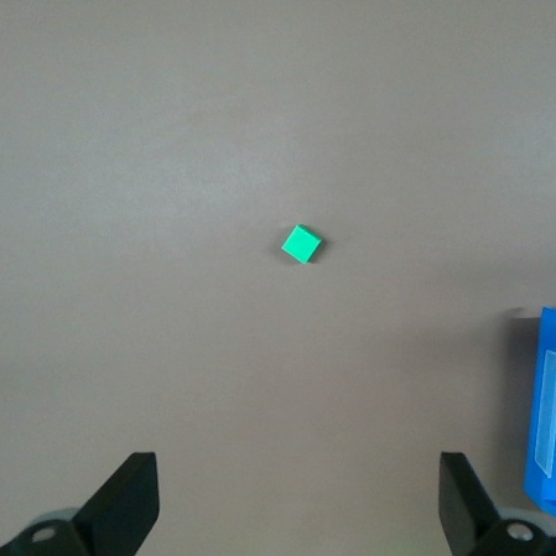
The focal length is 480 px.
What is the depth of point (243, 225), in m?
0.604
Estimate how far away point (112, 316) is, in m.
0.636
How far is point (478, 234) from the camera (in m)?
0.591
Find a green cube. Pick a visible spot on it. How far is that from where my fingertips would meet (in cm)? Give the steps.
Where the fingertips would meet: pixel (299, 483), depth ≈ 16.4 cm
Green cube: pixel (302, 243), depth ≈ 56.7 cm
Forward = object depth − fingertip depth = 56.7 − 16.4 = 40.3 cm
Right of the fingertips ≈ -2.1 cm
Down from the fingertips ≈ -13.2 cm
Distance = √(forward² + right² + down²) = √(40.3² + (-2.1)² + (-13.2)²) = 42.5 cm
